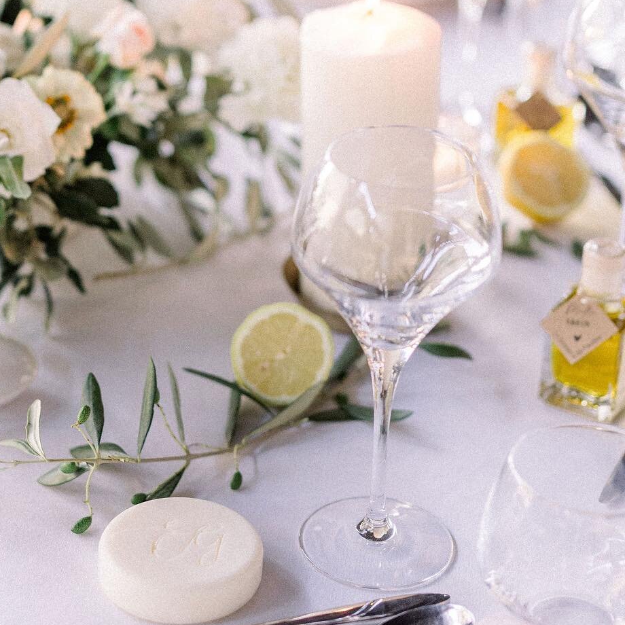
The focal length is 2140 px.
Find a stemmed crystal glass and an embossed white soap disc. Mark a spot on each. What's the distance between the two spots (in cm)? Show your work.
Stemmed crystal glass: at (392, 299), depth: about 94.6 cm
Embossed white soap disc: at (179, 560), depth: about 95.2 cm
Offset in the image plane: about 15.0 cm
Depth offset = 95.2 - 94.6 = 0.6 cm
Total distance = sqrt(offset in the image plane^2 + depth offset^2) = sqrt(15.0^2 + 0.6^2) = 15.0 cm
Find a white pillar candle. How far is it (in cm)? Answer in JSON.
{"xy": [367, 70], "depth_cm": 110.3}
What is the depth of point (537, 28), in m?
1.497
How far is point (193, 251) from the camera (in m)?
1.221
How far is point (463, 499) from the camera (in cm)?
101.9
